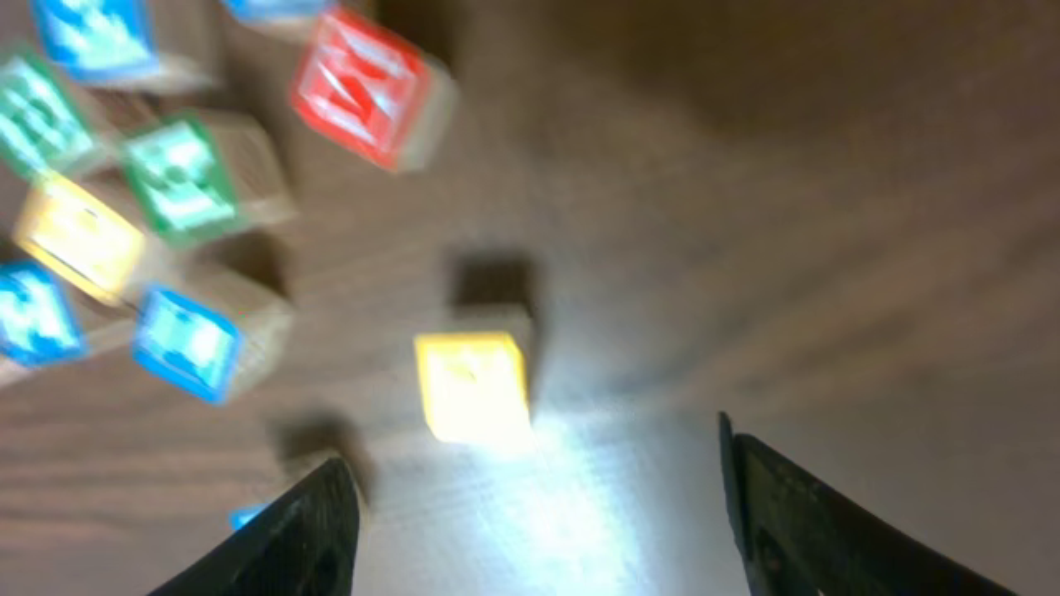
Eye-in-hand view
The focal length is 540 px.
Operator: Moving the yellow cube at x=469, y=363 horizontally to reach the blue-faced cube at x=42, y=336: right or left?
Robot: left
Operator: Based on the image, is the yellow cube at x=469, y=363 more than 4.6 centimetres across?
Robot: no
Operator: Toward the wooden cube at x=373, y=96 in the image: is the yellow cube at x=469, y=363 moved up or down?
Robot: up
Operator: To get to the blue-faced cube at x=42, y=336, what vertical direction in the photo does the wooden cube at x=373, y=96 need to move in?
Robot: down
